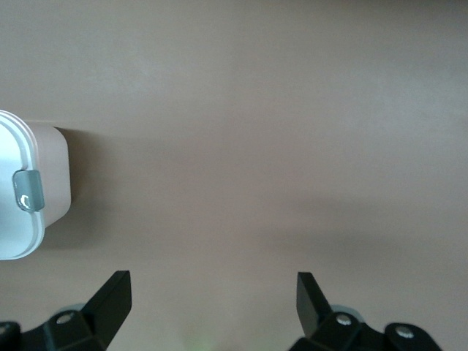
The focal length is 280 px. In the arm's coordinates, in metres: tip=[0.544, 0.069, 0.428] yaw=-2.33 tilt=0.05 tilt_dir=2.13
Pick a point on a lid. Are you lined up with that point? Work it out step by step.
Lid: pixel (22, 197)
Spot straight below the gripper: (230, 171)
Gap right in the picture ≈ -0.320 m
Gap up in the picture ≈ -0.013 m
Picture right, in the arm's axes = (cos(yaw), sin(yaw)) = (cos(-2.33), sin(-2.33)) = (-0.688, -0.725)
Picture up, in the arm's axes = (-sin(yaw), cos(yaw)) = (0.725, -0.688)
Move = gap right · picture right + gap up · picture up = -0.320 · (-0.688, -0.725) + (-0.013) · (0.725, -0.688) = (0.211, 0.241) m
Target = tip + move = (0.544, 0.069) + (0.211, 0.241) = (0.755, 0.310) m
Distance to move = √(0.211² + 0.241²) = 0.320 m
Lined up (within 0.02 m)? 0.320 ≥ 0.02, so no
